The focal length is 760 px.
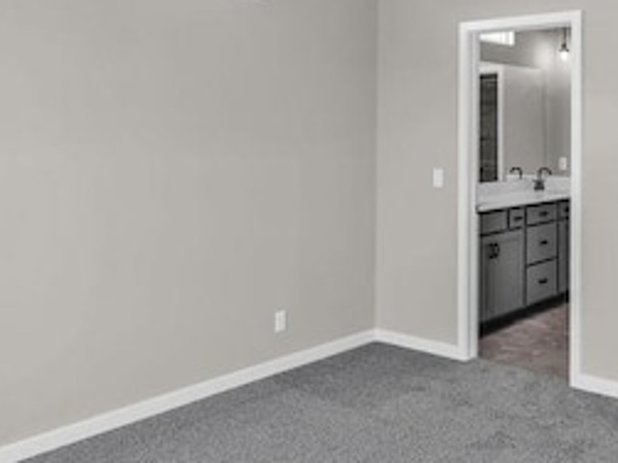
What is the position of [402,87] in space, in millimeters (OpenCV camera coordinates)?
(619, -949, 4910)

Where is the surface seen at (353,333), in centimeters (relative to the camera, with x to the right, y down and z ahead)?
(32, 65, 511)

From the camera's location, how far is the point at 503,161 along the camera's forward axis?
628 cm

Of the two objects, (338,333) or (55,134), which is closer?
(55,134)

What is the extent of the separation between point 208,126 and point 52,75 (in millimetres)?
854

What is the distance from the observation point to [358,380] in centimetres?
447

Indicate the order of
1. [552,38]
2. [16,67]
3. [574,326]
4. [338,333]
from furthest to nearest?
1. [552,38]
2. [338,333]
3. [574,326]
4. [16,67]

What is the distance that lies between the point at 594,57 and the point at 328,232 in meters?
1.96

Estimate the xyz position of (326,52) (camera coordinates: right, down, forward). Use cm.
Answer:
(11, -112, 470)

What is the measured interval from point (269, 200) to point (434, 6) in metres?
1.60

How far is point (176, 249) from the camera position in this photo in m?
4.15

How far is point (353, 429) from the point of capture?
377cm

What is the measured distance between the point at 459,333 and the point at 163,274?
1.82 meters

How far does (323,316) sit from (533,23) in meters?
2.21

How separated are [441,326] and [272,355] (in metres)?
1.06

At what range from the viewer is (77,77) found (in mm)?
3666

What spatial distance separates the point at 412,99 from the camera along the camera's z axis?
4863 millimetres

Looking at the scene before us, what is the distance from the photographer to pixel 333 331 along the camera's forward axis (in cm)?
498

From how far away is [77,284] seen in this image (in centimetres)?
381

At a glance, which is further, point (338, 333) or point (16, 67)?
point (338, 333)

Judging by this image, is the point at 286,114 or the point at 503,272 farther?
the point at 503,272

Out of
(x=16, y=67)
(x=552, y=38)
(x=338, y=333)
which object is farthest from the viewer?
(x=552, y=38)

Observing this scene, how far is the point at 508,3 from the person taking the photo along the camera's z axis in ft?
13.9
